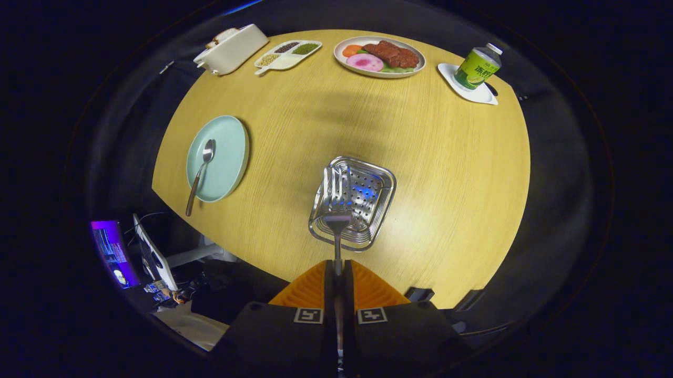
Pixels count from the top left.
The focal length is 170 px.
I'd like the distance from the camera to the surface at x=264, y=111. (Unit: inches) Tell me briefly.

The camera is 11.7 in from the surface at x=264, y=111.

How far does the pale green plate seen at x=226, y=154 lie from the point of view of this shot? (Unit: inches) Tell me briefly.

Maybe 11.8 in.

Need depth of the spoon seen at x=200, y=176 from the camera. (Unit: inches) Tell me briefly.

The camera is 12.3 in from the spoon seen at x=200, y=176.

